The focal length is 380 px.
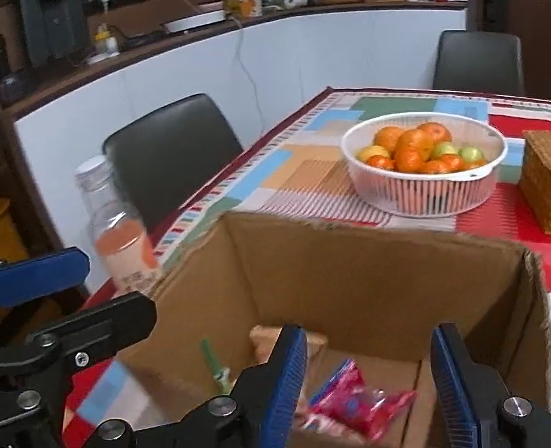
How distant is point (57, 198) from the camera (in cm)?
93.3

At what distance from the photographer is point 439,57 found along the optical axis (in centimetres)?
143.6

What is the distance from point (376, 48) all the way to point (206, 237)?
183.3 centimetres

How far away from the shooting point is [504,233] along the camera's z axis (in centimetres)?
43.9

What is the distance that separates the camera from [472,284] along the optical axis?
234 mm

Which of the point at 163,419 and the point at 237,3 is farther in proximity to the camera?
the point at 237,3

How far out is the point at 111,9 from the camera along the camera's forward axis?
1360 mm

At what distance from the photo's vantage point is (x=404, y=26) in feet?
5.424

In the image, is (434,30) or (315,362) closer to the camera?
(315,362)

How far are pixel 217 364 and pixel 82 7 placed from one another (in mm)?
1462

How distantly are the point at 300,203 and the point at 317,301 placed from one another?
29.8 centimetres

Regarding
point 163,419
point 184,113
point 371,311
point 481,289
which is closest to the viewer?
point 481,289

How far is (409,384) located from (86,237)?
1.003 meters

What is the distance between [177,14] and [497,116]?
5.262 feet

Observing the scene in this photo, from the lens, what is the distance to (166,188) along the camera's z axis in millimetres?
908

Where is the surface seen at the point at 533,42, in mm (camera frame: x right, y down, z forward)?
(1458, -1114, 1715)

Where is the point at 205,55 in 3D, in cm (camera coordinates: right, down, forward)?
(-29.7, -63.7, 137.1)

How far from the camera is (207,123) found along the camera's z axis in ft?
3.293

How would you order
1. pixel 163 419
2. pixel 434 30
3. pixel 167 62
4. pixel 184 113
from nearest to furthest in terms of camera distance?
pixel 163 419 < pixel 184 113 < pixel 167 62 < pixel 434 30

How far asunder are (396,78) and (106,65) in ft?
4.665

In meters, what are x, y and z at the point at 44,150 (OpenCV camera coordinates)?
(-0.625, -0.187, 0.875)

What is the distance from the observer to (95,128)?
3.317 feet
